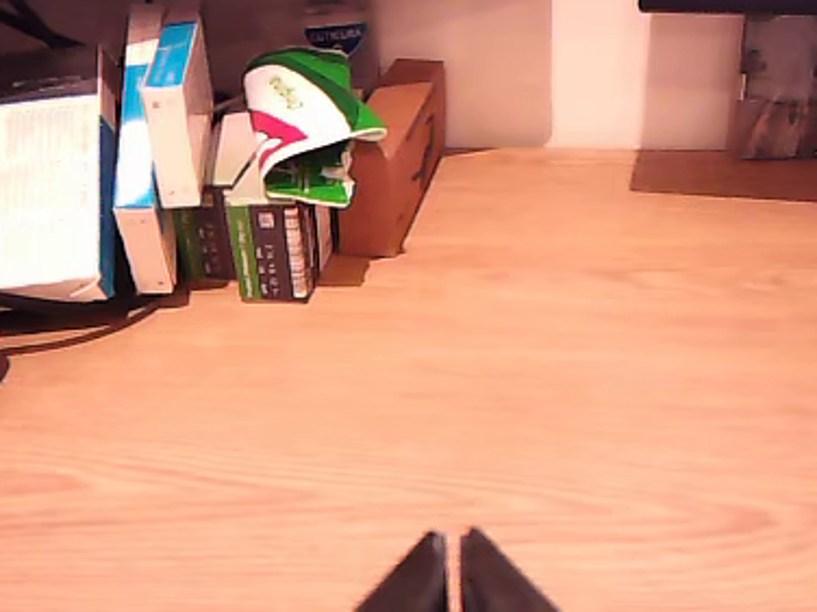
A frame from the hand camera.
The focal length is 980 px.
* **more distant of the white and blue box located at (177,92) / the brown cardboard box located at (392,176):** The brown cardboard box.
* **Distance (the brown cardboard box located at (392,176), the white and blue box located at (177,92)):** 11 centimetres.
